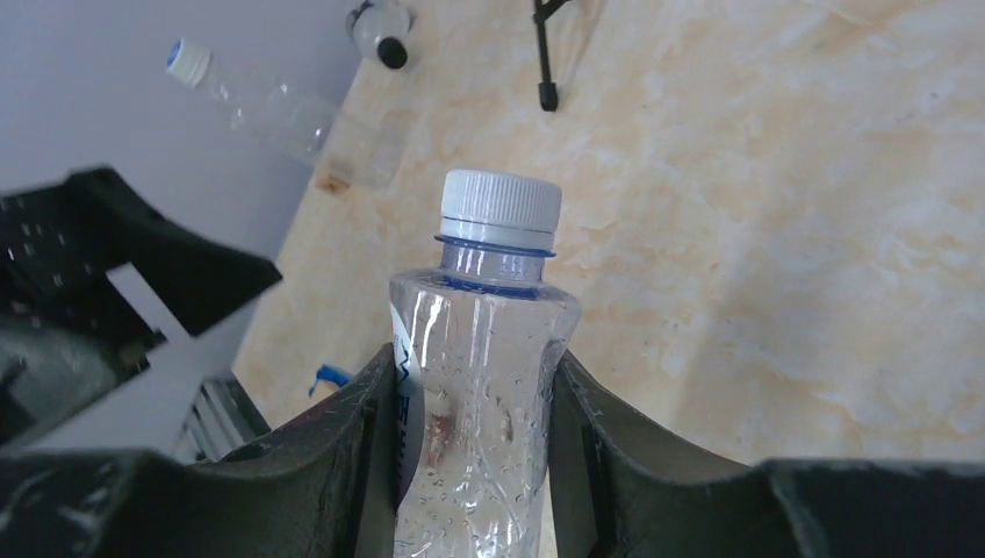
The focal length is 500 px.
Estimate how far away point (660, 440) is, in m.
0.081
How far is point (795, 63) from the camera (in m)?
0.281
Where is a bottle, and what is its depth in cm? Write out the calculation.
Pixel: (483, 320)
Endpoints: (396, 363), (556, 363)
Apparent size = 556 - 396 = 160 px
True size ≈ 3.8 cm
Distance from the camera = focal length * true size / apparent size = 500 * 3.8 / 160 = 11.9 cm
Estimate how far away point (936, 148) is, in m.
0.227
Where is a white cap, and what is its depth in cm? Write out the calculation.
Pixel: (501, 208)
Endpoints: (443, 200), (559, 218)
Apparent size = sqrt((559 - 443)^2 + (218 - 200)^2) = 117 px
True size ≈ 2.9 cm
Distance from the camera = focal length * true size / apparent size = 500 * 2.9 / 117 = 12.4 cm
